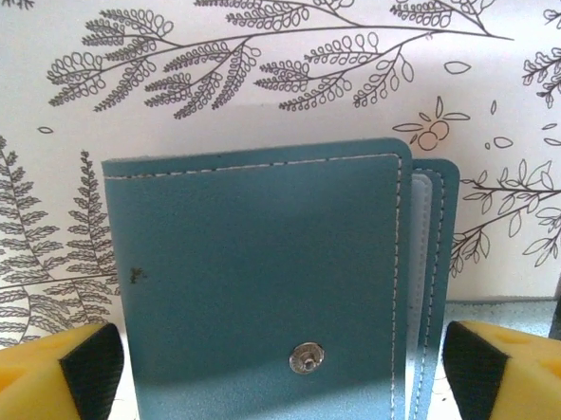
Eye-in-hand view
**depth of the counter at x=252, y=33
A. 8.5 cm
B. 12.2 cm**
A. 8.5 cm

**How far does the card holder at x=252, y=262 lie from the point of view of this shot?
A. 51.7 cm
B. 8.1 cm
C. 27.9 cm
D. 15.1 cm**
B. 8.1 cm

**So how far away from us is pixel x=183, y=65 in this picture?
A. 15.1 cm
B. 8.6 cm
C. 26.4 cm
D. 46.3 cm**
B. 8.6 cm

